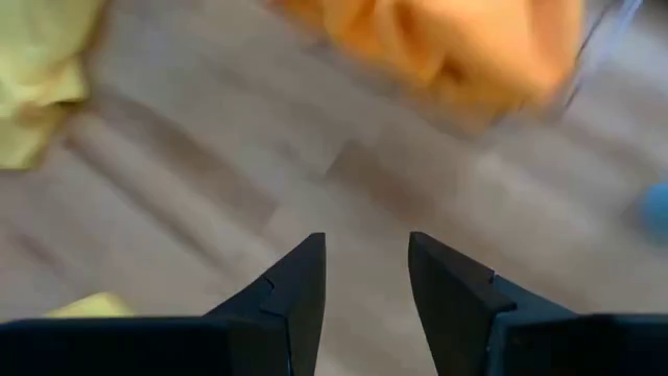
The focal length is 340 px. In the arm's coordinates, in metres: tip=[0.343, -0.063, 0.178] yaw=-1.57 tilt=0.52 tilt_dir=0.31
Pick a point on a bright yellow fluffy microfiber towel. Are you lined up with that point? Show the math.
Bright yellow fluffy microfiber towel: at (45, 25)
Where the gripper would land: (390, 240)
Error right in the picture: about -0.329 m
Error up in the picture: about 0.206 m
Picture right, in the arm's axes = (cos(yaw), sin(yaw)) = (cos(-1.57), sin(-1.57)) = (0.001, -1.000)
Picture up, in the arm's axes = (-sin(yaw), cos(yaw)) = (1.000, 0.001)
Move = error right * picture right + error up * picture up = -0.329 * (0.001, -1.000) + 0.206 * (1.000, 0.001) = (0.206, 0.329) m
Target = tip + move = (0.343, -0.063) + (0.206, 0.329) = (0.549, 0.266) m
Length of the move = sqrt(0.206^2 + 0.329^2) = 0.388 m
Lined up (within 0.02 m)? 0.388 >= 0.02, so no
